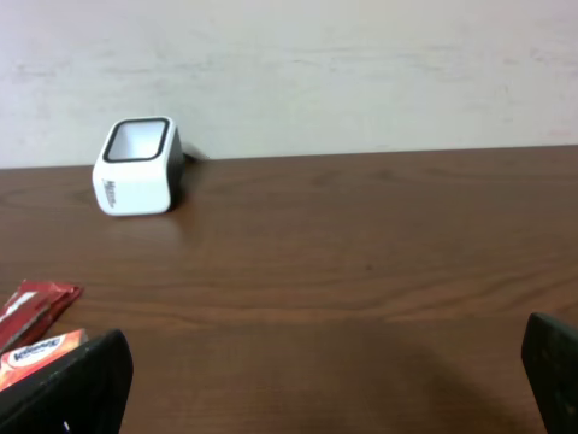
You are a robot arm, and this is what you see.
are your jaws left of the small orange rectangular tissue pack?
No.
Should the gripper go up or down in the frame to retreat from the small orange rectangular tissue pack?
Up.
